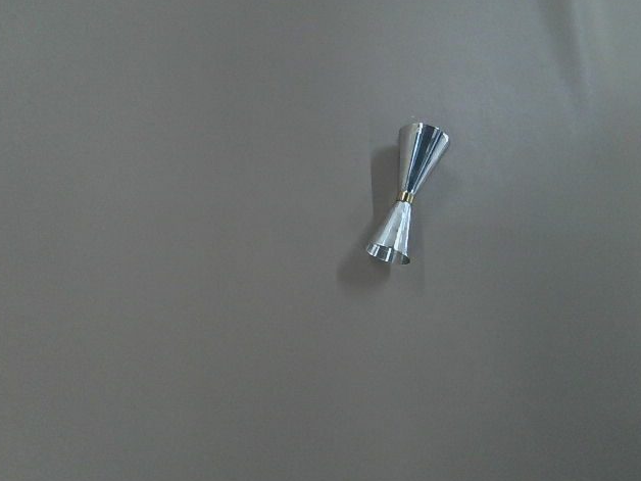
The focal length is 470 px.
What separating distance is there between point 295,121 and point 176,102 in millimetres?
106

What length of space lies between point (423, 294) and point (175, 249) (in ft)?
0.706

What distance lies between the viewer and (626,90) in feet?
1.730

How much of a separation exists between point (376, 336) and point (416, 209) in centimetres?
12.3

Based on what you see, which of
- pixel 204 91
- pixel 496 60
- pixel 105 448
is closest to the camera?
pixel 105 448

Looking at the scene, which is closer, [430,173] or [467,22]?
[430,173]

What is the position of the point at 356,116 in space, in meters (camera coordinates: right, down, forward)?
(0.034, -0.117, 0.450)

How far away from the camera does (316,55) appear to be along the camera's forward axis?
0.457 m

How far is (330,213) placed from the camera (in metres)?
0.420

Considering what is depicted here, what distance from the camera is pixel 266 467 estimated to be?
359 millimetres

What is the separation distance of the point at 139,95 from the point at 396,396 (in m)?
0.337

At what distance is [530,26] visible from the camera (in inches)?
20.52

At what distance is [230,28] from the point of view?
0.445 meters

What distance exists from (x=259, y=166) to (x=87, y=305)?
0.585 feet

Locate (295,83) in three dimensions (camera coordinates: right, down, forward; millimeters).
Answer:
(-23, -147, 445)

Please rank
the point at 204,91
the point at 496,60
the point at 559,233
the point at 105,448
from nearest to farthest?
the point at 105,448 → the point at 204,91 → the point at 559,233 → the point at 496,60

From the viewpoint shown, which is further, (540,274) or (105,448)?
(540,274)

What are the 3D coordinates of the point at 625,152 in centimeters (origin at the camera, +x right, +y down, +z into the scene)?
(32.5, -9.4, 50.6)

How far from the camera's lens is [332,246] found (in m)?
0.413

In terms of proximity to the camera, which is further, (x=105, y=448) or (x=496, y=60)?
(x=496, y=60)

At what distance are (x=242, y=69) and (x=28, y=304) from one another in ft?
0.872

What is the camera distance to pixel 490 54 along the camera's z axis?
0.500 metres

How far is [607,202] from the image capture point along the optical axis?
48.5cm
